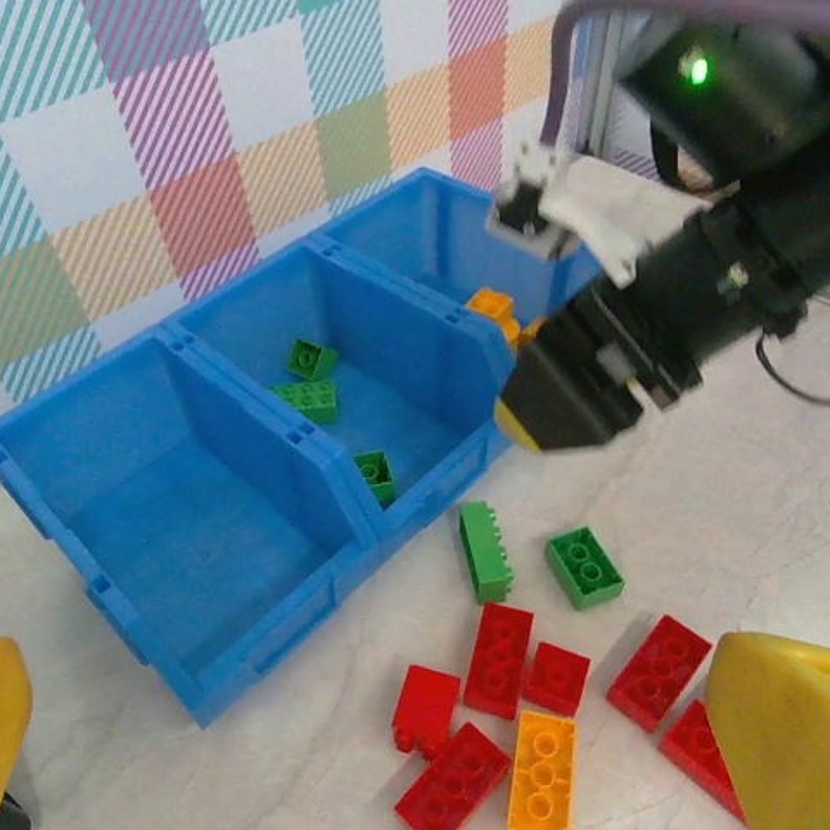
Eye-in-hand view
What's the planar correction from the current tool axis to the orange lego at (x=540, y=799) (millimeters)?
97 mm right; 274 mm down

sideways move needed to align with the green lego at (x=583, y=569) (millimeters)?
150 mm right

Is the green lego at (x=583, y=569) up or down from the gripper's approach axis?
down

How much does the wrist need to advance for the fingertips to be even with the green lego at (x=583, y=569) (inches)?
11.6 in

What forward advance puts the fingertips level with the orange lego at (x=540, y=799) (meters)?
0.169 m

